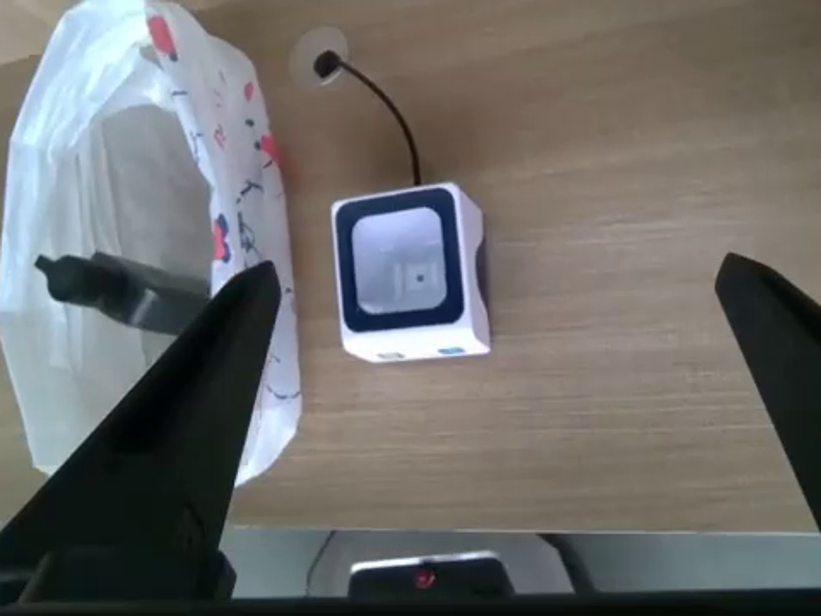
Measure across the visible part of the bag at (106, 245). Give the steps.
Real size ≈ 21.3 cm
Edge pixels: (1, 254), (286, 232)
Size in pixels = √((286 - 1)² + (254 - 232)²) = 286 px
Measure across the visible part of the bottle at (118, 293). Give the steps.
Real size ≈ 4.1 cm
Edge pixels: (112, 317), (128, 261)
Size in pixels = √((128 - 112)² + (317 - 261)²) = 58 px
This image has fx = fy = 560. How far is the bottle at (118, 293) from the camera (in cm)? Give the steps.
Distance = focal length × real size / size in pixels = 560 × 4.1 / 58 = 39.6 cm
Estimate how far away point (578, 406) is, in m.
0.382
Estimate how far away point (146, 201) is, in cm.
47.8
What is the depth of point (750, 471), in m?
0.350
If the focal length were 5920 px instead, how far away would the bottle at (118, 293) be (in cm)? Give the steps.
Distance = focal length × real size / size in pixels = 5920 × 4.1 / 58 = 418.5 cm
